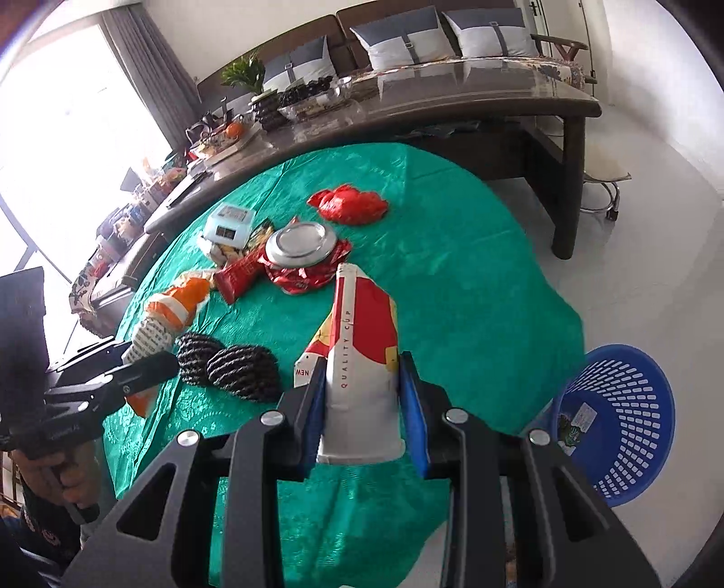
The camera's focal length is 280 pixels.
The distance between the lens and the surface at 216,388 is 0.234 metres.
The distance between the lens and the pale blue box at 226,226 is 0.317 metres.
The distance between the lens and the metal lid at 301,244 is 0.242 metres.
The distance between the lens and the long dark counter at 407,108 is 0.456 metres.
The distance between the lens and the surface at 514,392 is 0.155 metres.
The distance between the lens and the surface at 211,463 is 0.062 metres.
